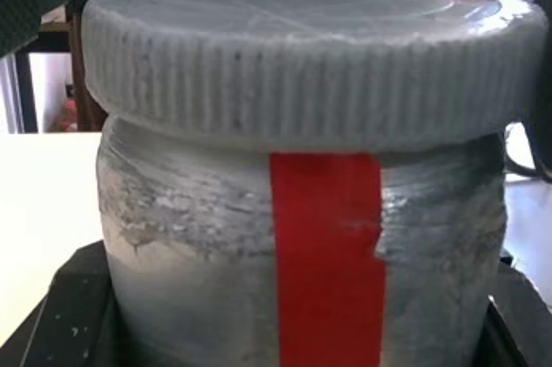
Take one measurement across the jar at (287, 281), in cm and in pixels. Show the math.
Actual size ~ 4.2 cm
Edges: (112, 281), (493, 281)
Size in the image = 493 - 112 = 381 px
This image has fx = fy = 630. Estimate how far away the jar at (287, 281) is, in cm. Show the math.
Depth = focal length * actual size / size in the image = 630 * 4.2 / 381 = 6.9 cm
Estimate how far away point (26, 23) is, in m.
0.09
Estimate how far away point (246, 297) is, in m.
0.06
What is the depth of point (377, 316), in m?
0.06
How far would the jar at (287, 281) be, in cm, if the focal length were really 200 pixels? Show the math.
Depth = focal length * actual size / size in the image = 200 * 4.2 / 381 = 2.2 cm
